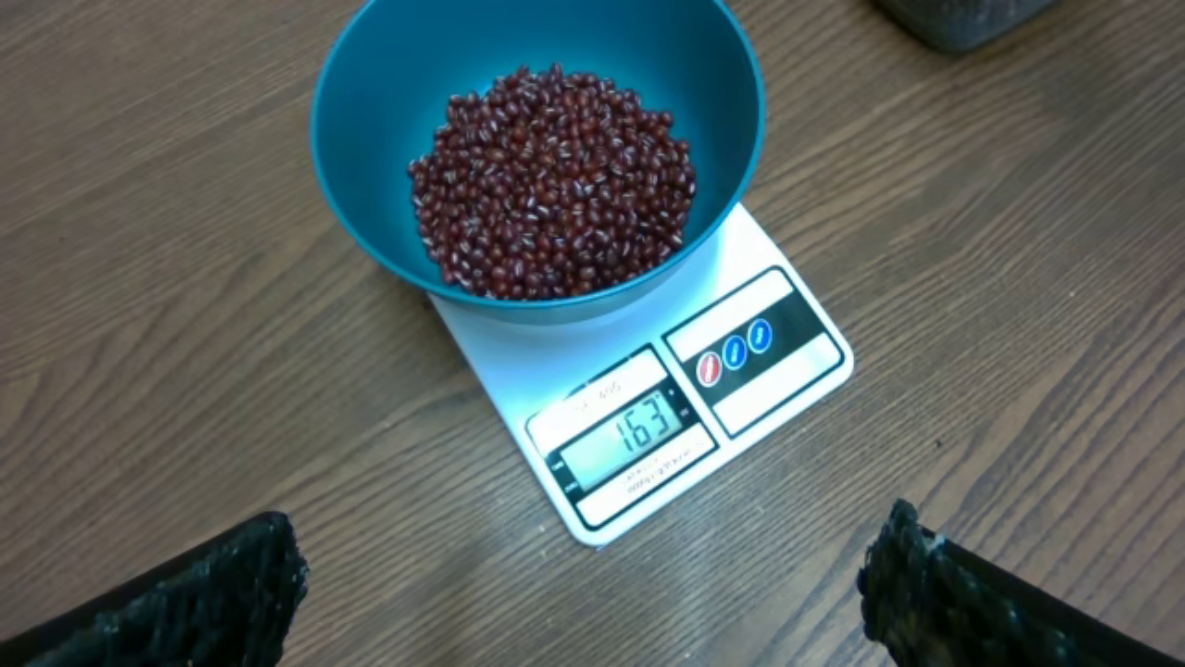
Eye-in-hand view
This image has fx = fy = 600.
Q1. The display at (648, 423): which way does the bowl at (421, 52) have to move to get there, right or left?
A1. right

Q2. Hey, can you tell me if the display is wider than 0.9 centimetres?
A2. Yep.

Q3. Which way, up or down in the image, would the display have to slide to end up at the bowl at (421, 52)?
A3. up

